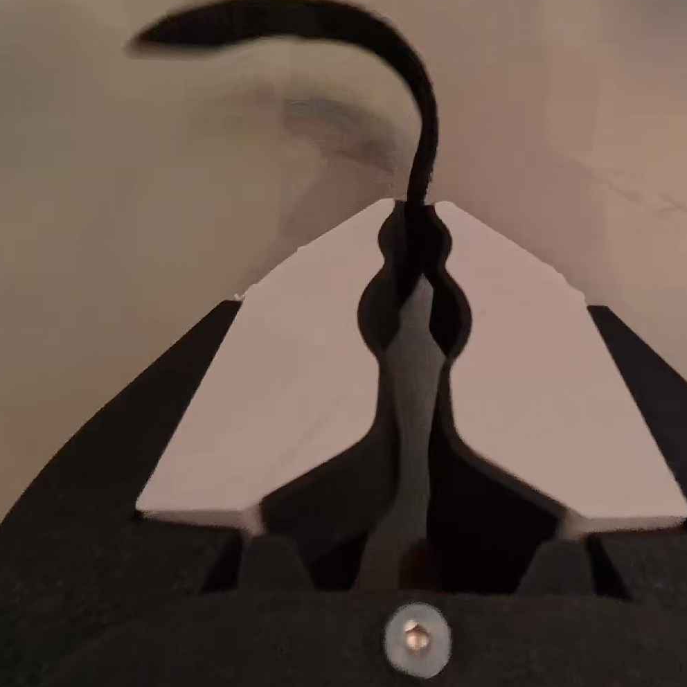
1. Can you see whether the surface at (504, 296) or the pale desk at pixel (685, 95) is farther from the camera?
The pale desk at pixel (685, 95)
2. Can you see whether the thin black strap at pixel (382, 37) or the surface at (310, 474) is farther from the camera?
The thin black strap at pixel (382, 37)
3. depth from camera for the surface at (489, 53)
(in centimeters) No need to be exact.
16 centimeters
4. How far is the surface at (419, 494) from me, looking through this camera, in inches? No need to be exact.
6 inches
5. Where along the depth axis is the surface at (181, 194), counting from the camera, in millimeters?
166 millimeters
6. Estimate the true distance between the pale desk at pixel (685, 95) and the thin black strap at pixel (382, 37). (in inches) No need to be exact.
4 inches
